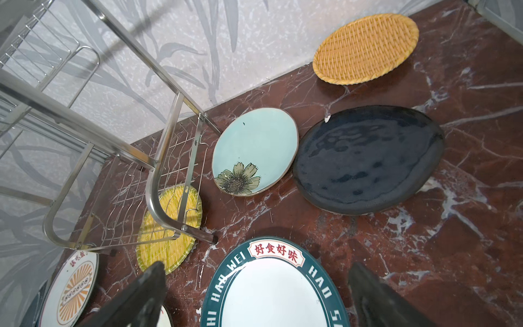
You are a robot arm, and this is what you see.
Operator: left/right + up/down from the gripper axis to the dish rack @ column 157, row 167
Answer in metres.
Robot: 0.139 m left / 0.036 m down
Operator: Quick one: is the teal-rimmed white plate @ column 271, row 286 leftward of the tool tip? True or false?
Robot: false
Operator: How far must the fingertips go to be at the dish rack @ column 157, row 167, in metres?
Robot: 0.228 m
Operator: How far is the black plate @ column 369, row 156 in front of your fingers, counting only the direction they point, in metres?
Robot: 0.191 m
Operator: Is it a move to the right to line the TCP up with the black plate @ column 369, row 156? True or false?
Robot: true
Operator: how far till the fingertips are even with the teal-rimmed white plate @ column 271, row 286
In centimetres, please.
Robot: 9.8 cm
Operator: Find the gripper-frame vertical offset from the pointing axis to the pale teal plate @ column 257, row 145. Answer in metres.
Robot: 0.057 m down
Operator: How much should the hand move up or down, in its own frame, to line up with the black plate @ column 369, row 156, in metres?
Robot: 0.027 m down
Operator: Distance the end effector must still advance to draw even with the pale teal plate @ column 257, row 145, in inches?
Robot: 12.2 in
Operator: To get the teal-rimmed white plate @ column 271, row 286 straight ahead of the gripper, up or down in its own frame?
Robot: down
